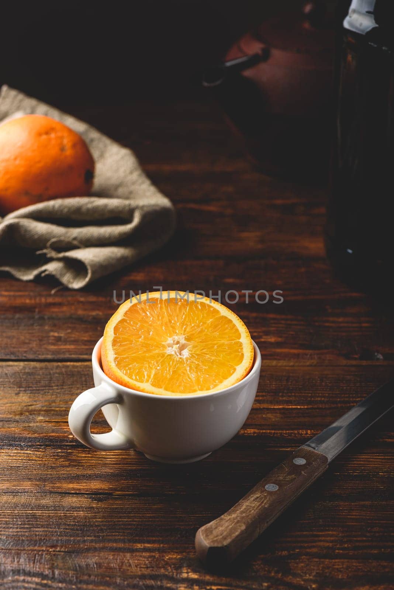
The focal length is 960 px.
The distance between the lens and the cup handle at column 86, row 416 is 48.4 centimeters.
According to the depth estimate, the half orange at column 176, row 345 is 51.2 centimeters from the camera.
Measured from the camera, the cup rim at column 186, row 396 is 48.0 centimeters away.
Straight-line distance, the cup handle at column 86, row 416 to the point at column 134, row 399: 2.5 centimeters.
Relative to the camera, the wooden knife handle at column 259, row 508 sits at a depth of 47.2 centimeters.
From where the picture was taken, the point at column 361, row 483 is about 51.8 centimeters away.
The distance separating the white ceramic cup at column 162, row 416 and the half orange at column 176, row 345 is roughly 4.4 centimeters.
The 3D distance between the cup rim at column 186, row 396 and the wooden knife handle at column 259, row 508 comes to 6.6 centimeters.
